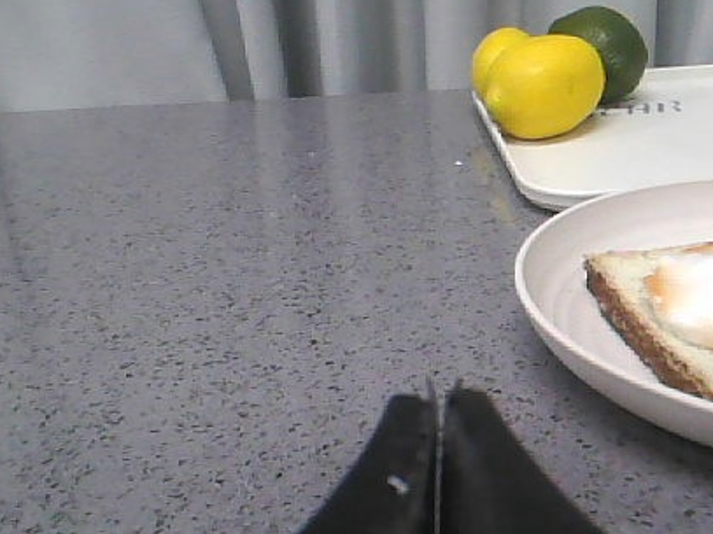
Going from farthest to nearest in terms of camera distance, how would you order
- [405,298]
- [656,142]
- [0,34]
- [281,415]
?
[0,34] > [656,142] > [405,298] > [281,415]

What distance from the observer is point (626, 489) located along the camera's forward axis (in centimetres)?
23.1

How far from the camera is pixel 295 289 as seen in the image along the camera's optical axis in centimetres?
36.7

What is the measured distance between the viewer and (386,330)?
326mm

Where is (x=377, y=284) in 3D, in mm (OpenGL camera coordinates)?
(9, -7, -364)

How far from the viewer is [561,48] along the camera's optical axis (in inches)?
20.23

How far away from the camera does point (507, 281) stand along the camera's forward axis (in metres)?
0.358

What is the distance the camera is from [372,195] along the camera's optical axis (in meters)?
0.469

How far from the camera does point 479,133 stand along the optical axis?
56.2cm

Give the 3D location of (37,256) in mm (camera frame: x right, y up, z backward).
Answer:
(-150, 5, -426)

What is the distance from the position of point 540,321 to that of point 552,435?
34mm

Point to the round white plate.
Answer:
[571, 340]

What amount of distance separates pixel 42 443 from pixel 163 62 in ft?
1.549

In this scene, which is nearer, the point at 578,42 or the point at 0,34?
the point at 578,42

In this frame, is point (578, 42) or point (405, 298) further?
point (578, 42)

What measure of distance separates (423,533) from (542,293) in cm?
23.1

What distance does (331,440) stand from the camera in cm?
26.6
